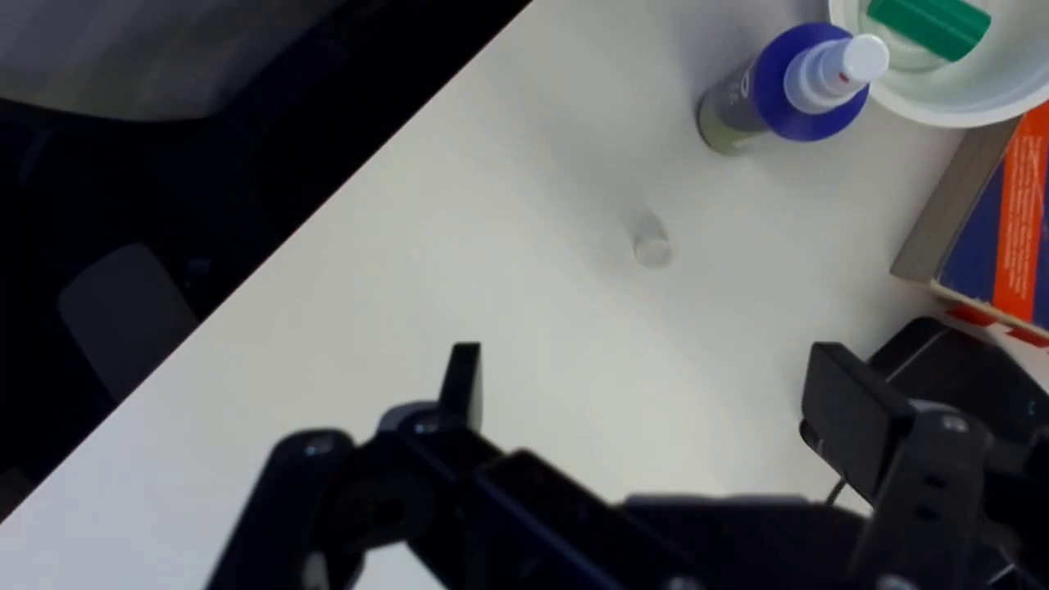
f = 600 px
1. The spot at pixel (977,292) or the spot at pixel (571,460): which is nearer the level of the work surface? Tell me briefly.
The one that's lower is the spot at pixel (571,460).
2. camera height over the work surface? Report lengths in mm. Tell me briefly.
The lens's height over the work surface is 430 millimetres.
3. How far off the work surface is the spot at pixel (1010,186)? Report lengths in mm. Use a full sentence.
The spot at pixel (1010,186) is 44 millimetres above the work surface.
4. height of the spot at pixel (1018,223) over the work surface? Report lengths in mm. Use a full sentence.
The spot at pixel (1018,223) is 45 millimetres above the work surface.
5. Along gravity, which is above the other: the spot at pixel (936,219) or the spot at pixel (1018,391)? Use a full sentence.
Of the spot at pixel (936,219) and the spot at pixel (1018,391), the spot at pixel (1018,391) is higher.
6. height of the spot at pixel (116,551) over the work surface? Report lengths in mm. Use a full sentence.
Measured up from the work surface, the spot at pixel (116,551) is at 0 millimetres.
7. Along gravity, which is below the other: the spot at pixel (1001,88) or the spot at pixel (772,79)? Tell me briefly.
The one that's lower is the spot at pixel (1001,88).
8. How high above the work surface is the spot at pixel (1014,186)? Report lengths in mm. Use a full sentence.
Measured up from the work surface, the spot at pixel (1014,186) is at 44 millimetres.
